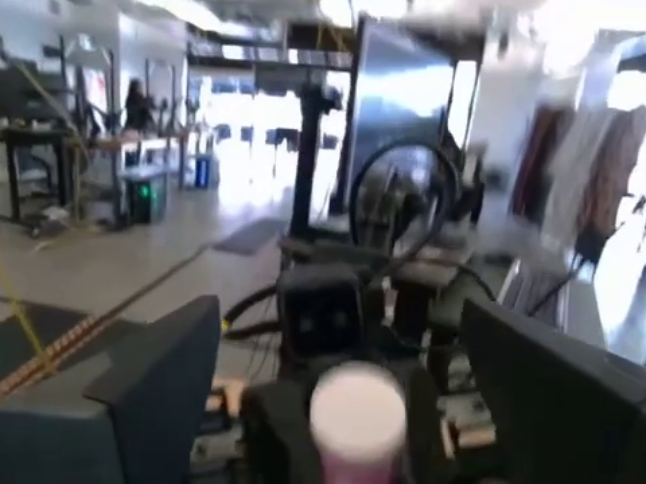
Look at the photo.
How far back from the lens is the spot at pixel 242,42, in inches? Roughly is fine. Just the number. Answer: 202
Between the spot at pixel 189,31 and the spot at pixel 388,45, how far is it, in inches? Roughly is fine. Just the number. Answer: 195
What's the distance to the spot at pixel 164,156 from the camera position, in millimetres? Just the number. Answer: 5103
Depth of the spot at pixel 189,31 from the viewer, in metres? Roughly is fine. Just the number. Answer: 5.14
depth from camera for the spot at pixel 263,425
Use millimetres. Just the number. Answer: 216
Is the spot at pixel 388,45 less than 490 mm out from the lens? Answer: no
